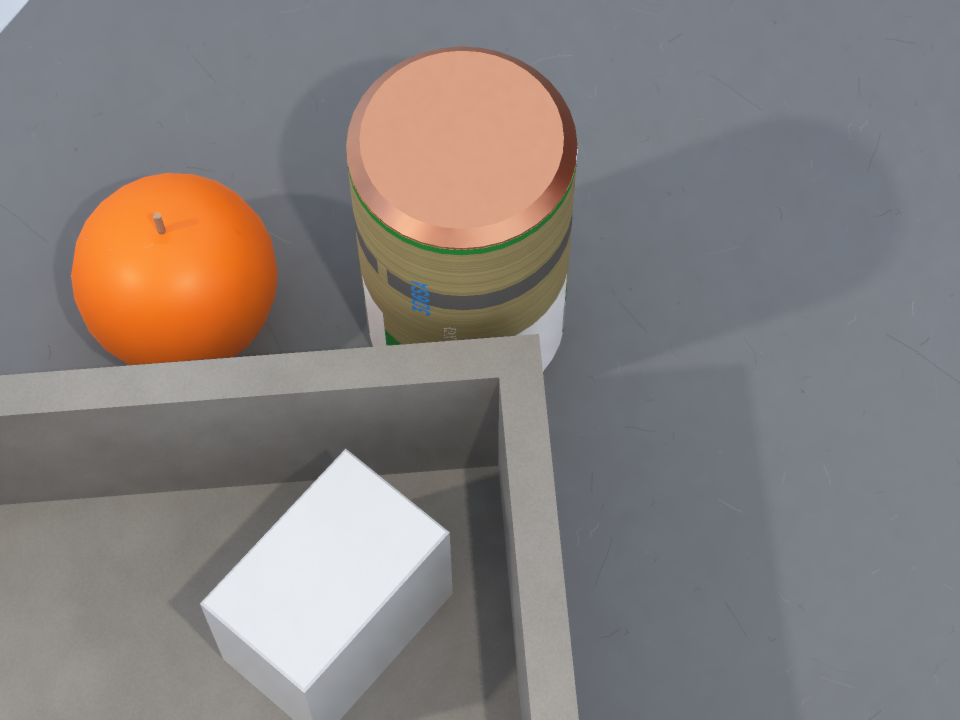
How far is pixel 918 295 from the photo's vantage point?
2.320ft

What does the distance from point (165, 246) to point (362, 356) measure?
0.08 m

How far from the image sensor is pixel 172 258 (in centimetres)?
64.7

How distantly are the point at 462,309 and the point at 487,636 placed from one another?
10.9 cm

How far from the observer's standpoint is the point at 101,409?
2.006 ft

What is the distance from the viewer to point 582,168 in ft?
2.39

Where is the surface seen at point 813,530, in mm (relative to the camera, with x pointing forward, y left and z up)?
(673, -107, -55)

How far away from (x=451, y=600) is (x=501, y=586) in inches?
0.65

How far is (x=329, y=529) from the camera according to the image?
0.61 meters

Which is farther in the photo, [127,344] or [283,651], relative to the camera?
[127,344]

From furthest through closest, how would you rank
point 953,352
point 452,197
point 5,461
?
point 953,352 > point 5,461 > point 452,197

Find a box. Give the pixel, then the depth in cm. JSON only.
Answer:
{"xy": [331, 592], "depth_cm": 60.0}

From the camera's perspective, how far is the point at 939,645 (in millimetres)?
657

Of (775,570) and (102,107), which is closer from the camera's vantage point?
(775,570)

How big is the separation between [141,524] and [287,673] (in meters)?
0.10

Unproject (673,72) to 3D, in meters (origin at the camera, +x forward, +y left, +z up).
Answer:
(0.743, -0.069, 0.102)

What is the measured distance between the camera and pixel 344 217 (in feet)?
2.36

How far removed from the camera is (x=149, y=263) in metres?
0.65
